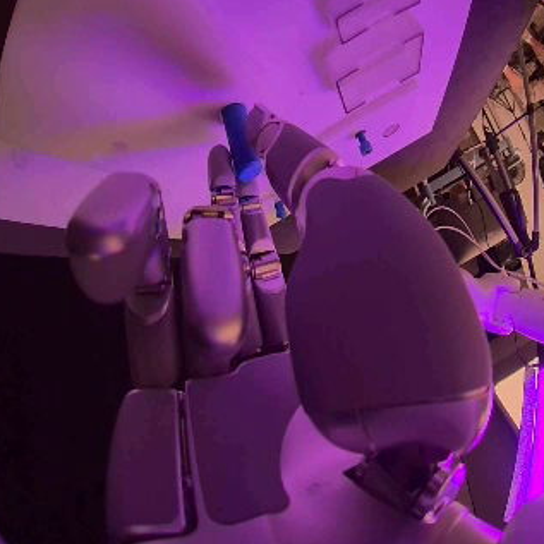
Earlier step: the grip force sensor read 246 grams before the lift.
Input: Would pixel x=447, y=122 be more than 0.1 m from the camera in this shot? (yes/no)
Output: Yes
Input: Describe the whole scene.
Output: A jointed robotic hand reaches over a pale surface lit in purple, with a blue rod-like piece between its thumb and fingers. Another small blue piece and some thin angular outlines are on the surface. Cables and other equipment clutter the background on the right.
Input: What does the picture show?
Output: A robotic hand holds a blue rod-like object at its fingertips over a pale work surface under purple light.
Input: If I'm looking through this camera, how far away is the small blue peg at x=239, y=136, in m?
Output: 0.122 m
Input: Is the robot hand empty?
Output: No, it has a blue object at its fingertips.
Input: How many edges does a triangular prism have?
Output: Nine edges
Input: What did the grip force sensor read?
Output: The grip force sensor read 246 grams.
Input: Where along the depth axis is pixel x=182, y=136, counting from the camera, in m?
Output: 0.146 m
